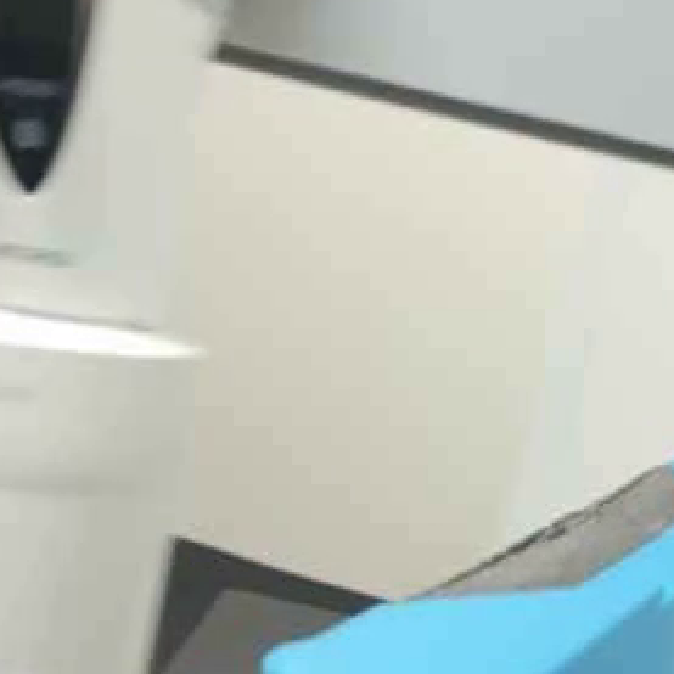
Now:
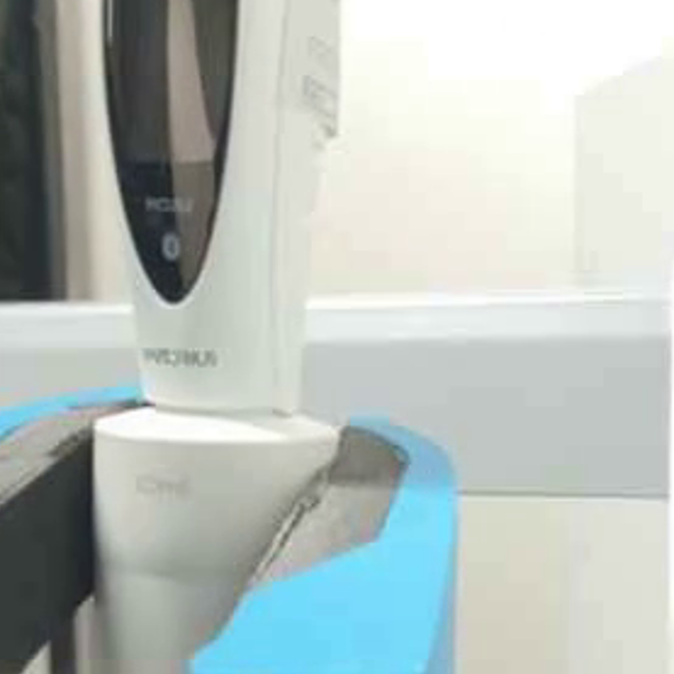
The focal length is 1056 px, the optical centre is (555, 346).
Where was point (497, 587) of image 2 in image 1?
[401, 352]
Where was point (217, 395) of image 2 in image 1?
moved
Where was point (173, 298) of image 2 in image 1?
moved
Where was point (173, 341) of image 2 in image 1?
moved
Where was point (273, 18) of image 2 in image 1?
moved
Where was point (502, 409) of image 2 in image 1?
out of view
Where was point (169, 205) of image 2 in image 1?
moved
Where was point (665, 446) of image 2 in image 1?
out of view
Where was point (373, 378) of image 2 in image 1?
out of view
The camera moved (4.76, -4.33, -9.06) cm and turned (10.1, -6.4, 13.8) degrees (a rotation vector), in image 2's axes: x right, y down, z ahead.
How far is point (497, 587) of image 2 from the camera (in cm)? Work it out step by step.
Same point in image 1: (401, 352)
Lens distortion: small
With the camera's turn undone = (401, 352) rotated by (-10.1, 6.4, -13.8) degrees = (546, 561)
Shift in x = 546 − 497 = 49 px
Pixels from centre = 546 − 555 = -9 px
Depth = (focal length × move right − pixels from centre × move ahead) / shift = (1056 × 4.76 − (-9) × (-9.06)) / 49 = (5026.56 − 81.54) / 49 = 4945.02 / 49 = 100.9 cm
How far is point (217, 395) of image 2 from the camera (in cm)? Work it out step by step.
Same point in image 1: it moved, so can't triangulate
Estimated depth ≈ 12.2 cm
